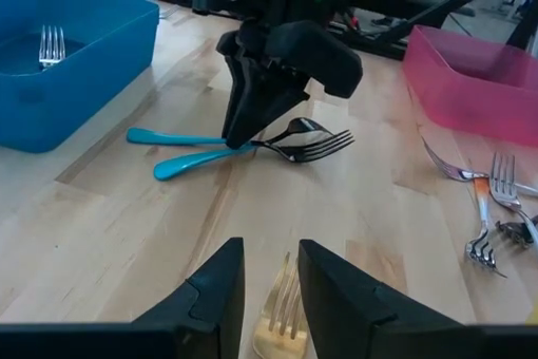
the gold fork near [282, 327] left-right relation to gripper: Right.
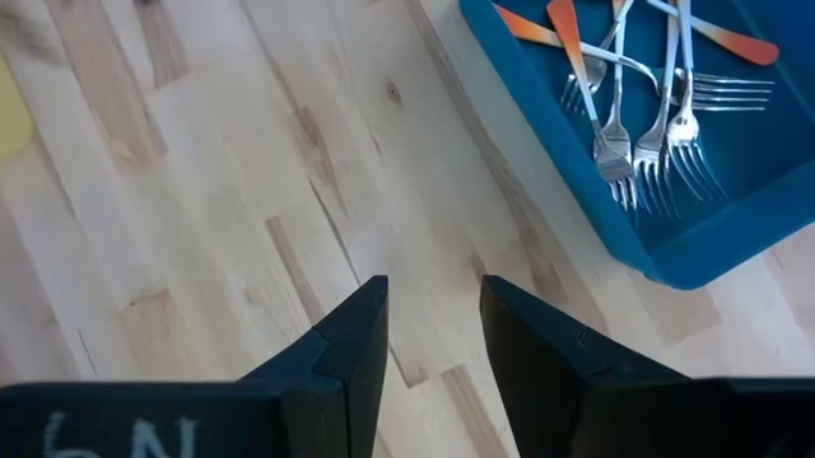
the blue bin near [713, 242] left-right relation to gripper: Right.
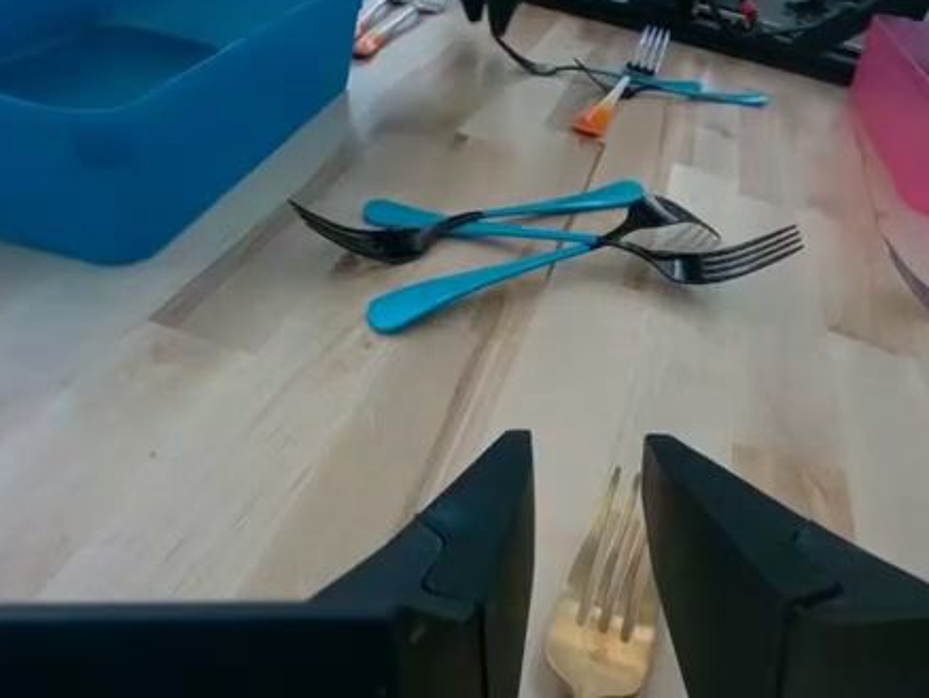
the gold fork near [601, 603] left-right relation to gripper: Right.
